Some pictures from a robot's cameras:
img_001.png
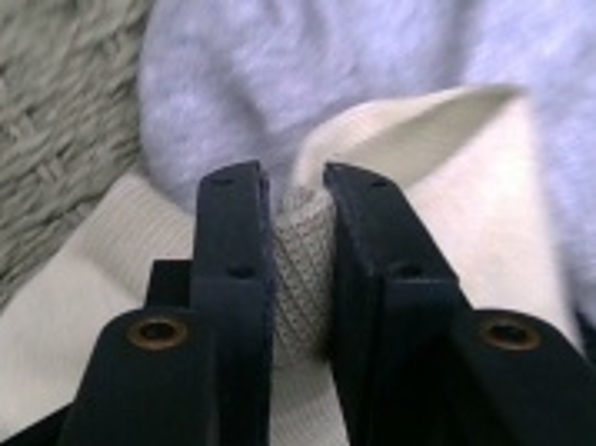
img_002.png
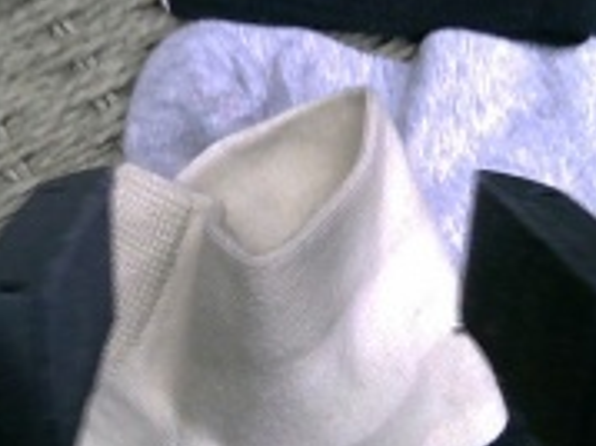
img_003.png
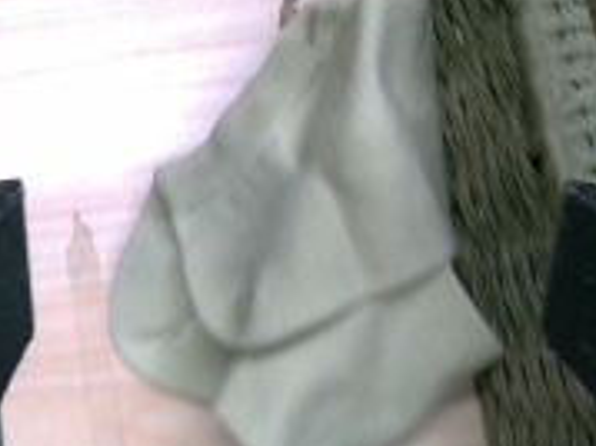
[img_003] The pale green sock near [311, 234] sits 22.2 centimeters from the camera.
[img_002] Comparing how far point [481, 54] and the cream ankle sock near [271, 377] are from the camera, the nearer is the cream ankle sock near [271, 377].
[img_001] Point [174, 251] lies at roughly 13.5 centimeters from the camera.
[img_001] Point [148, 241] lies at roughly 13.4 centimeters from the camera.
